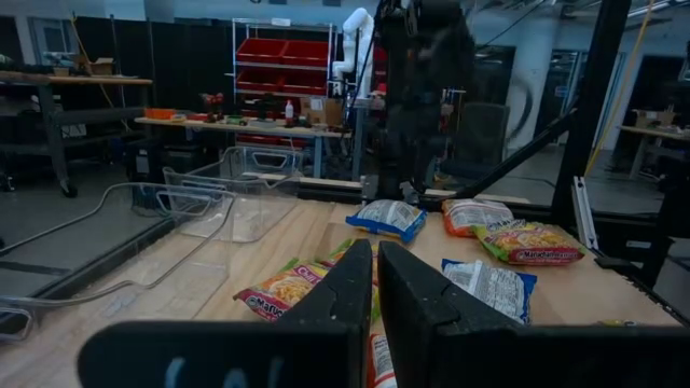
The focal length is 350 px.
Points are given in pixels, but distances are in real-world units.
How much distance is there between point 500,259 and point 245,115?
3.565 metres

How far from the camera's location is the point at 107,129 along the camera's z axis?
3799 mm

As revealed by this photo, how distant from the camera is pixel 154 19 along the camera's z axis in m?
4.137

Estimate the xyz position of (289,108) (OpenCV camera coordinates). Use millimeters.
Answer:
(-571, -874, 3420)

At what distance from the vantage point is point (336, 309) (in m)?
0.063

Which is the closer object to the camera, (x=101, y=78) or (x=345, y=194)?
(x=345, y=194)

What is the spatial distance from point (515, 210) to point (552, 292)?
1.076 ft

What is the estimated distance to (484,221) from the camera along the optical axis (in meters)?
0.652

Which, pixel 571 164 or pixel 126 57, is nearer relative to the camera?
pixel 571 164

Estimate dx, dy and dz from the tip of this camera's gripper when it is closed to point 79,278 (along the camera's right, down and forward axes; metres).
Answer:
(-0.337, 0.080, 0.311)

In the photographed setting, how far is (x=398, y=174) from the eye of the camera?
743 mm

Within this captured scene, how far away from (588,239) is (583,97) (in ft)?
0.884

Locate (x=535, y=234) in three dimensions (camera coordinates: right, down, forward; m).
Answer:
(0.314, 0.062, 0.581)

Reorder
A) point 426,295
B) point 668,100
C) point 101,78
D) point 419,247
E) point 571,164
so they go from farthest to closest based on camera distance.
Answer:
point 668,100 → point 101,78 → point 571,164 → point 419,247 → point 426,295

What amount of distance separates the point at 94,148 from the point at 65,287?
433.5 cm

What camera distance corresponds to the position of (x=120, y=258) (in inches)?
19.06

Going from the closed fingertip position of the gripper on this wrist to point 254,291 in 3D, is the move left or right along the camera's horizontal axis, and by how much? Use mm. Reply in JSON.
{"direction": "left", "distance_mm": 110}

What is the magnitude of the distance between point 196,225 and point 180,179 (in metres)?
0.076

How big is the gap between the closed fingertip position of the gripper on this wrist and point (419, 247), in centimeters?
51.2

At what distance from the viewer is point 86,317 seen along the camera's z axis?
14.67 inches

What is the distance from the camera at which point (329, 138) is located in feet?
10.905

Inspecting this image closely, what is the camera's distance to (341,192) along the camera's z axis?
83.8 centimetres

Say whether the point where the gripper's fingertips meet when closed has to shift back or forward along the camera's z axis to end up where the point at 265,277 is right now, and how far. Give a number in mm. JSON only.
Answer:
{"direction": "forward", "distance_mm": 360}

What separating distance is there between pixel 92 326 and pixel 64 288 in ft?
0.261

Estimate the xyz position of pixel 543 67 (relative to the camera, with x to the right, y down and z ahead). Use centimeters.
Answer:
(252.2, -167.3, 444.6)

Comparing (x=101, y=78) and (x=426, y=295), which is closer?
(x=426, y=295)

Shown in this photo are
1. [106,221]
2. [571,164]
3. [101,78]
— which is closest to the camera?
[571,164]
